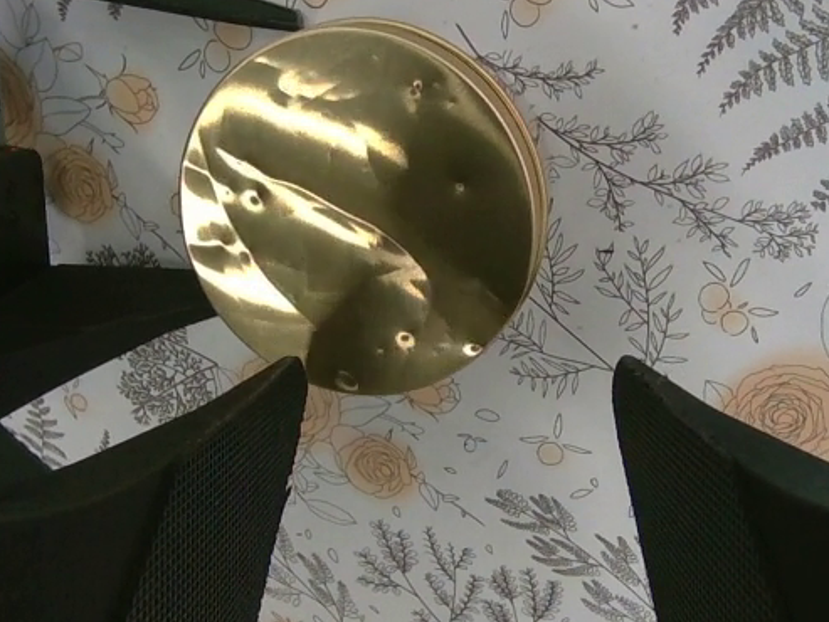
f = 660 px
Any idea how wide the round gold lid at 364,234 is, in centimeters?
8 centimeters

